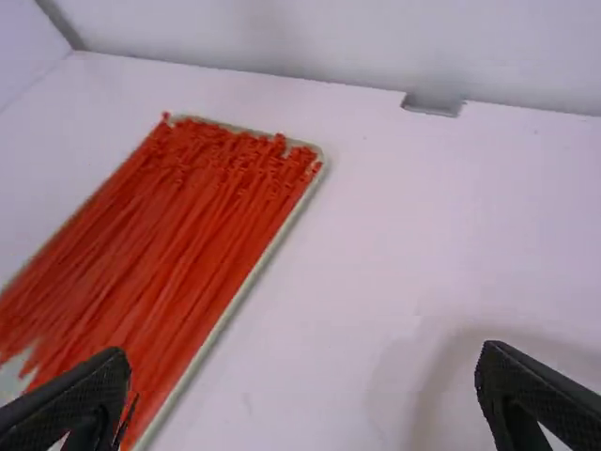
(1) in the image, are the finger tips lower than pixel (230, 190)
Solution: yes
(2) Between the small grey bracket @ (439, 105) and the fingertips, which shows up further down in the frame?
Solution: the fingertips
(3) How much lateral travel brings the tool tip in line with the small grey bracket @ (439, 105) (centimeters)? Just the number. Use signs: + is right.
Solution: 15.4
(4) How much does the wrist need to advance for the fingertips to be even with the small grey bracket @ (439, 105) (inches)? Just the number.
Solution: 14.5
